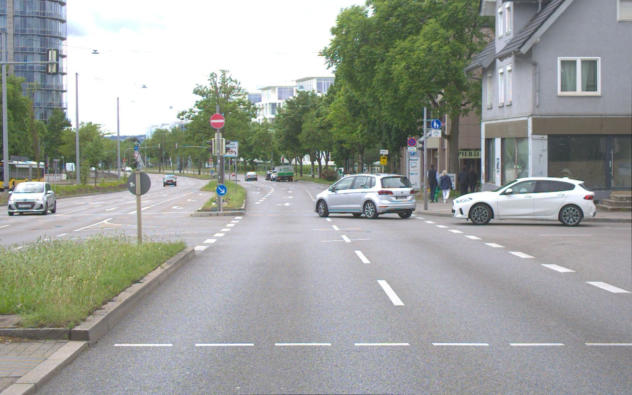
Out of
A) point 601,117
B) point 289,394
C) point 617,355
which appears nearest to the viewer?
point 289,394

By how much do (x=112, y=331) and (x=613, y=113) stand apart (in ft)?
118

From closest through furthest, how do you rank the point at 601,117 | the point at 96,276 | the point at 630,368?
the point at 630,368 → the point at 96,276 → the point at 601,117

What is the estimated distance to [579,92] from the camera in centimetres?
4361

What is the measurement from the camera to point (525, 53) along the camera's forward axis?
43470 mm

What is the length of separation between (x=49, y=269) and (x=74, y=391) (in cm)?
589

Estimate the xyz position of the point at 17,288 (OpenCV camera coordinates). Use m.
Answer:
(-3.08, 0.98, 11.71)

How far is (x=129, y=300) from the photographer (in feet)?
39.4

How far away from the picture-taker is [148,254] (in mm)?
17214

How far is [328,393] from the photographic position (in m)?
7.96

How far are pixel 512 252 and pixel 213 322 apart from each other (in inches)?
466

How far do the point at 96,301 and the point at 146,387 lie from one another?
3.38 metres

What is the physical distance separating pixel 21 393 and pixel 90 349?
6.82ft

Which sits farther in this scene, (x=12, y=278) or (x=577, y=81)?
(x=577, y=81)

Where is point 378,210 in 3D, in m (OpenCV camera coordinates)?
(2.23, 0.56, 38.79)

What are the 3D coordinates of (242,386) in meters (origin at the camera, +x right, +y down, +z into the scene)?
(-0.51, 1.38, 8.12)

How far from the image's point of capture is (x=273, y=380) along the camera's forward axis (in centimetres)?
837

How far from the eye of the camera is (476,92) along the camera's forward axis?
61.6 m

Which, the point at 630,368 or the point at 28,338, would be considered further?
the point at 28,338

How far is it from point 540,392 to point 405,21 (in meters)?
53.4

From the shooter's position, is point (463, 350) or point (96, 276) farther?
point (96, 276)

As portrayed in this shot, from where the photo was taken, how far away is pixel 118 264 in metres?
14.9

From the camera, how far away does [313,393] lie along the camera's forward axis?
791 cm
